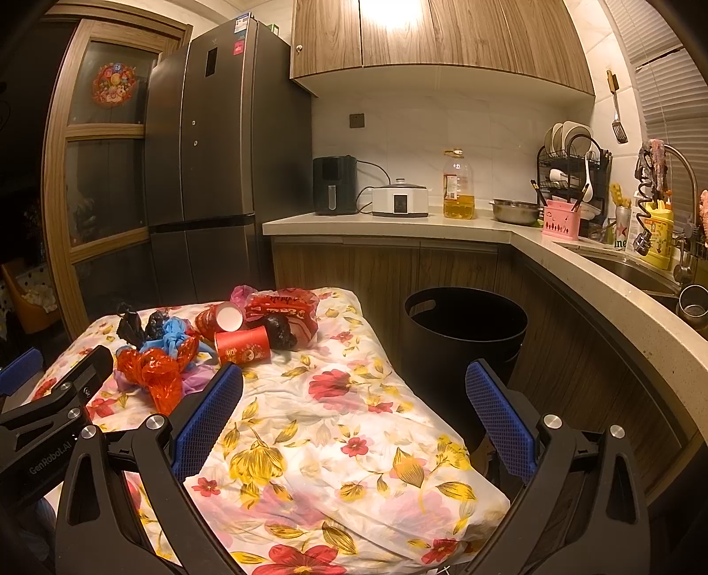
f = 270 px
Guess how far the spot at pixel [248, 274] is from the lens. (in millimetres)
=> 1047 millimetres
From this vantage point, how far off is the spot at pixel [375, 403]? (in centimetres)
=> 34.6 centimetres
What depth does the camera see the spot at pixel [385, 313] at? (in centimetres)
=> 109.3 centimetres
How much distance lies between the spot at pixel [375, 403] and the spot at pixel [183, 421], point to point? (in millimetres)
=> 311 millimetres
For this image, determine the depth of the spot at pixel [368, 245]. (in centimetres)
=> 102.0 centimetres
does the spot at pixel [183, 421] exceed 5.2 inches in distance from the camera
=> no
